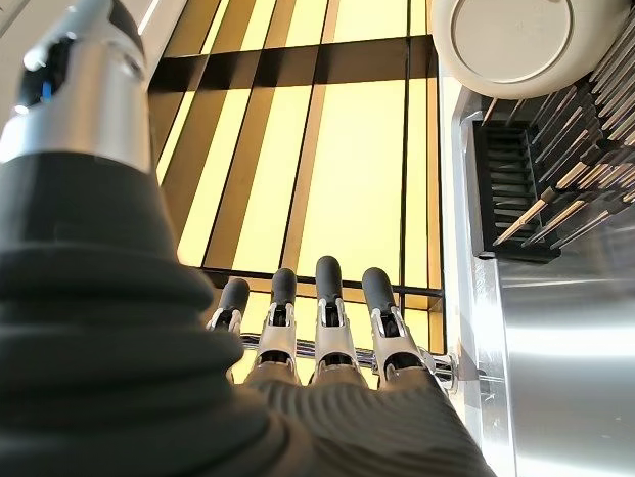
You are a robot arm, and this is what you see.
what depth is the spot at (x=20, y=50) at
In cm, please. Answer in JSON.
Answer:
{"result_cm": 56.1}
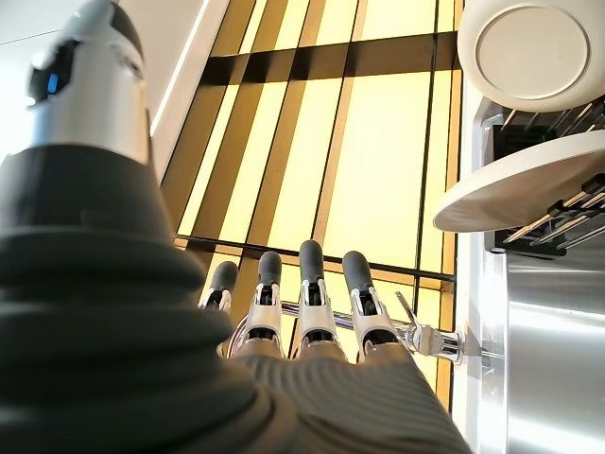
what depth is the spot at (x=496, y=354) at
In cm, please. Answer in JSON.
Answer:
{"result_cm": 38.7}
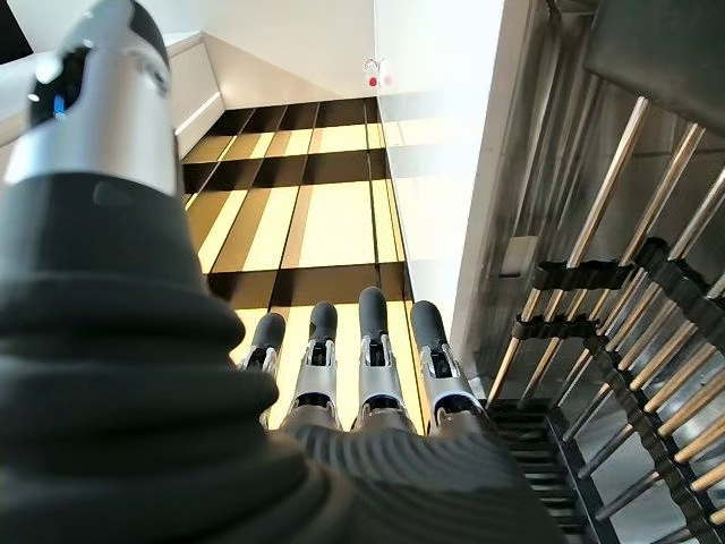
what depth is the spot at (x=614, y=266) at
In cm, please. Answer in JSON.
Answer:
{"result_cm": 22.5}
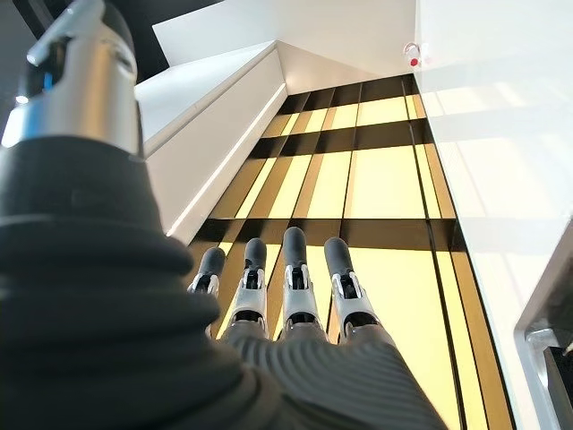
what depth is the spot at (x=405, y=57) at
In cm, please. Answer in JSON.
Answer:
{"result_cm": 150.5}
